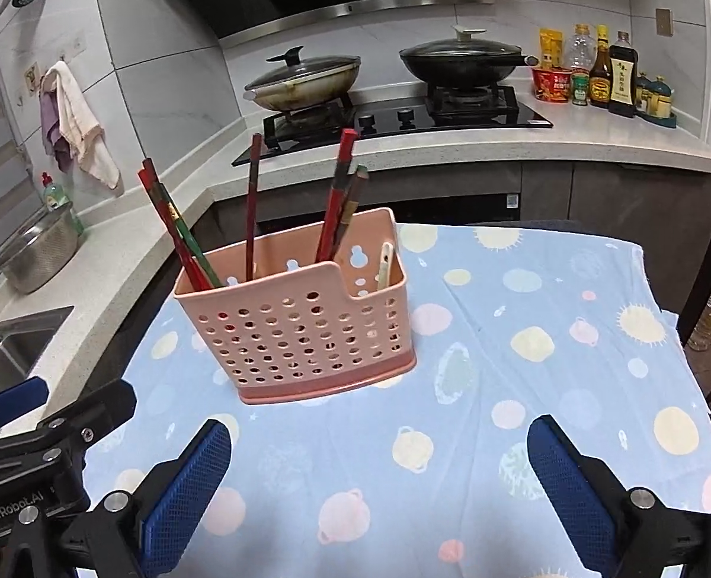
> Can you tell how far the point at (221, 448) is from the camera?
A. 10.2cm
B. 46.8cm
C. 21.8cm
A
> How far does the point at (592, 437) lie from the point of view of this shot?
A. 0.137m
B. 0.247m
B
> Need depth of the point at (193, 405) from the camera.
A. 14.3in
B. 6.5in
A
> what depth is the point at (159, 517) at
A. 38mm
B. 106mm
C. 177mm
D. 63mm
D
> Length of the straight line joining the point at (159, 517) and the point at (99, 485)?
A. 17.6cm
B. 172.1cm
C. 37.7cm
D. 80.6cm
C
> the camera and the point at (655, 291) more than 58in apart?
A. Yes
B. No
B
